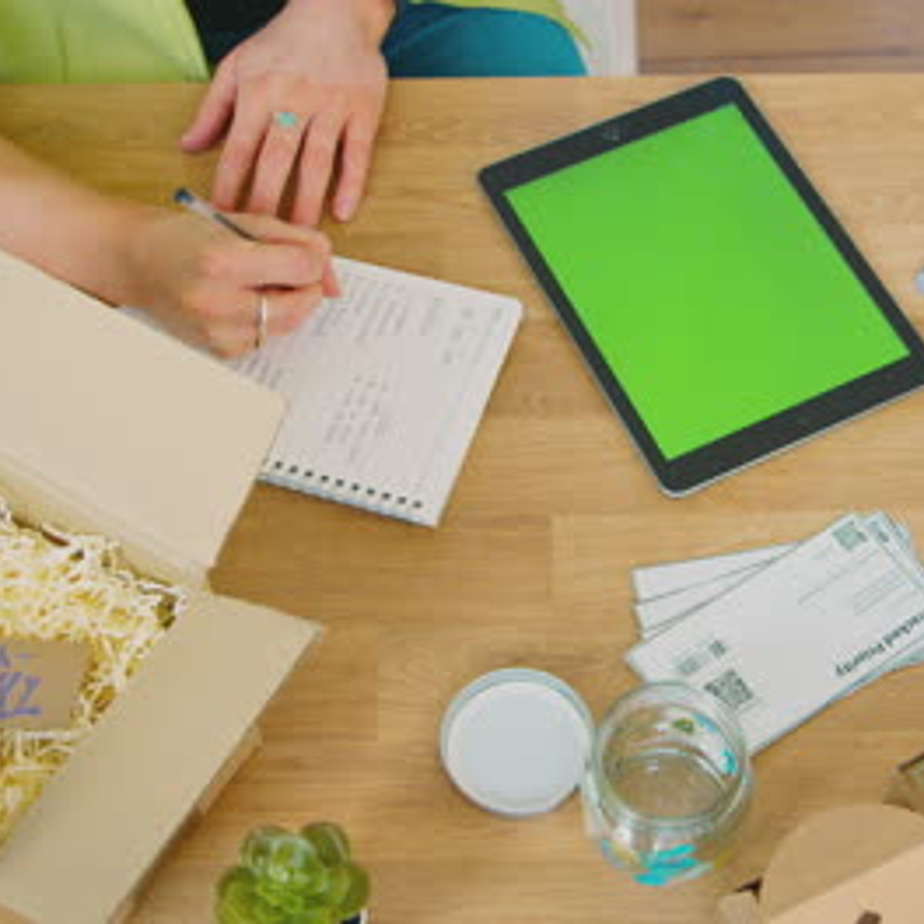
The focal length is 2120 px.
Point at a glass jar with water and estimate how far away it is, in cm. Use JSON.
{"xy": [666, 782], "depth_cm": 115.3}
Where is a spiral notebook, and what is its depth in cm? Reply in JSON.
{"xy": [383, 390], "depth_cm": 130.0}
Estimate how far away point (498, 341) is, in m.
1.310
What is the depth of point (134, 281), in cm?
131.9
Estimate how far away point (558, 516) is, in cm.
126.0
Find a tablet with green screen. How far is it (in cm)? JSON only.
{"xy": [705, 281], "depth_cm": 133.6}
